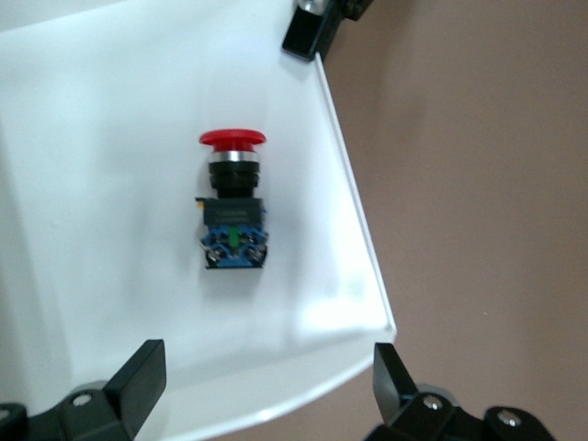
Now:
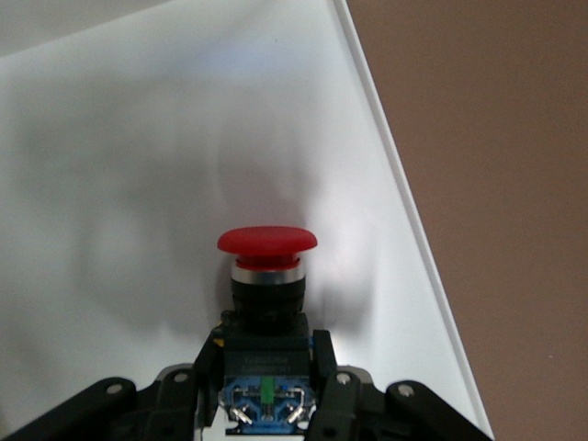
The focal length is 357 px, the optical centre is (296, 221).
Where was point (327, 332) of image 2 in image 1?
on the gripper
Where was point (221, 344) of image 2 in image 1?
[202, 205]
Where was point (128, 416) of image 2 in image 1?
on the gripper
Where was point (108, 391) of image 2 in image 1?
on the gripper
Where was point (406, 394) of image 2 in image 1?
on the gripper
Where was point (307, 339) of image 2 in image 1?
[255, 203]
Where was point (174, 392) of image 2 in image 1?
on the gripper
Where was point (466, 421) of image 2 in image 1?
on the gripper
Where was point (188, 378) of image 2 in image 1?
on the gripper
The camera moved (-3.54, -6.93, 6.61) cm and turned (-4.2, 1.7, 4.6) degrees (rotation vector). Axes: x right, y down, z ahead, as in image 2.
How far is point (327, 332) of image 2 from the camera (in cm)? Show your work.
Match in image 1: it moves with the camera, so can't triangulate
Estimated depth ≈ 15.2 cm
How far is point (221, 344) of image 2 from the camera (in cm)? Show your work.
Match in image 1: (202, 205)
Lens distortion: small
Corrected for the turn = (202, 205) rotated by (4.2, -1.7, -4.6) degrees = (188, 187)
Disparity in y = 187 - 344 = -157 px
Pixels from centre = 187 - 221 = -34 px
Depth = (focal length · move down - pixels from centre · move ahead) / disparity = (357 · (-6.93) - (-34) · 6.61) / (-157) = (-2474.01 - (-224.74)) / (-157) = -2249.27 / (-157) = 14.3 cm
